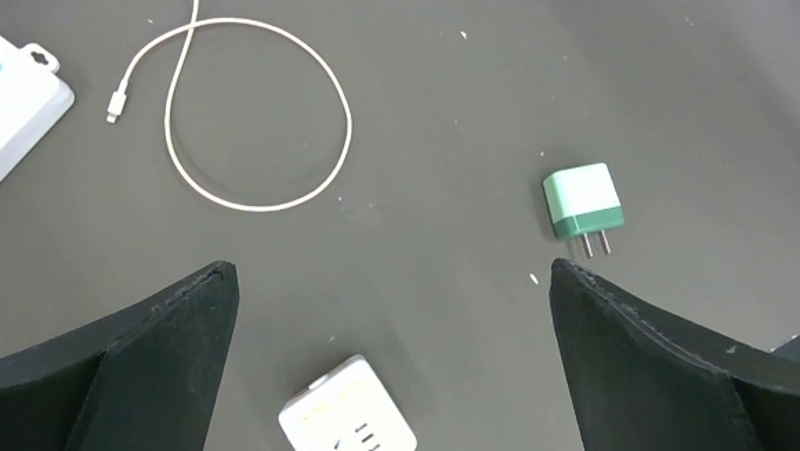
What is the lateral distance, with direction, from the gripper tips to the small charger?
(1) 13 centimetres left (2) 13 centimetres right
2
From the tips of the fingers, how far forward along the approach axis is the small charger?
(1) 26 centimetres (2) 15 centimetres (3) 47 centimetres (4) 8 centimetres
2
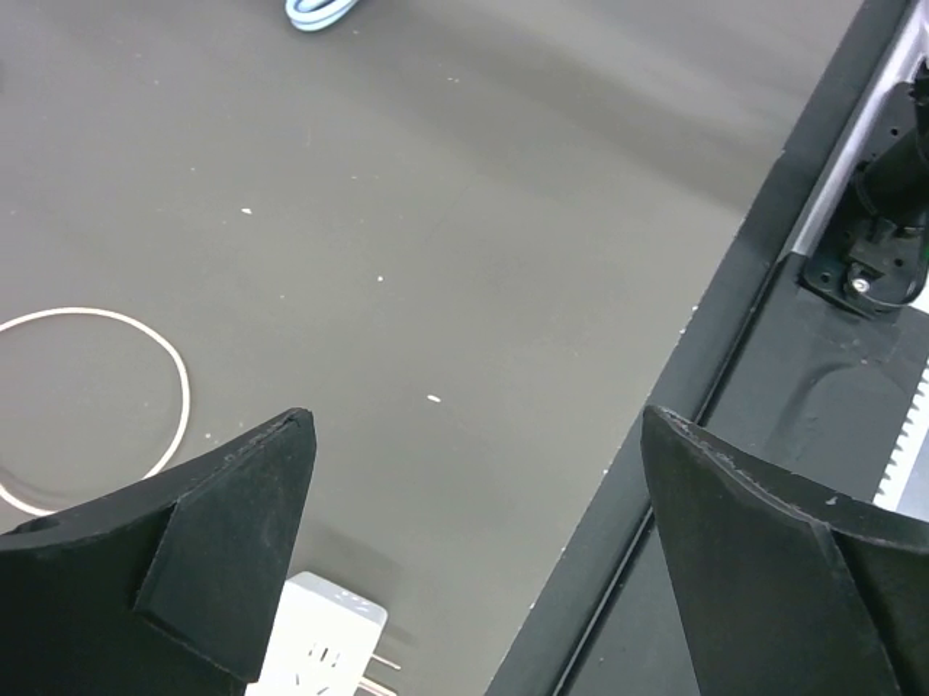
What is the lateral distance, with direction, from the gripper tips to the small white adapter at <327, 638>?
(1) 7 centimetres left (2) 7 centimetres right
1
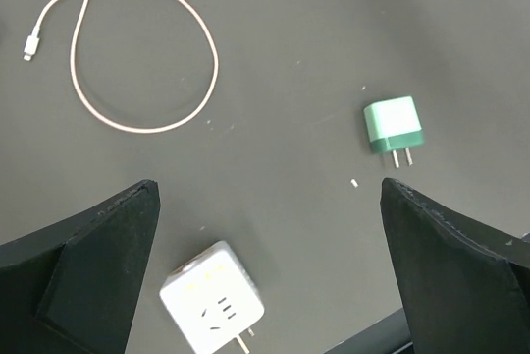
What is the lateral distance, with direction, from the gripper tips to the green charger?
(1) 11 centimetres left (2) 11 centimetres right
2
